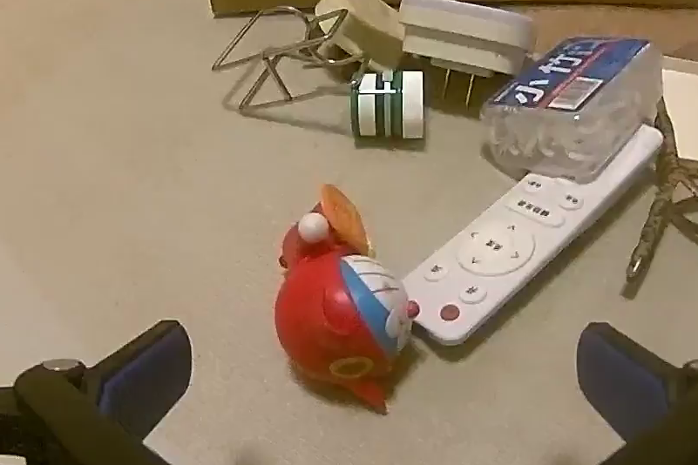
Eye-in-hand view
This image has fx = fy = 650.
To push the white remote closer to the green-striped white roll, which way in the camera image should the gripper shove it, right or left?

Left

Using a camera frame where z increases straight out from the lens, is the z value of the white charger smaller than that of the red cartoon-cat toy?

No

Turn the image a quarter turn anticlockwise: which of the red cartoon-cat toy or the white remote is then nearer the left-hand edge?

The white remote

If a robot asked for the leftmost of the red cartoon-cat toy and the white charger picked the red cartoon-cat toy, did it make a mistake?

No

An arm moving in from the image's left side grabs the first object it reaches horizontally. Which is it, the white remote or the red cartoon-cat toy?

The red cartoon-cat toy

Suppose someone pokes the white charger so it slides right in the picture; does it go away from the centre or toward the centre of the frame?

Away from the centre

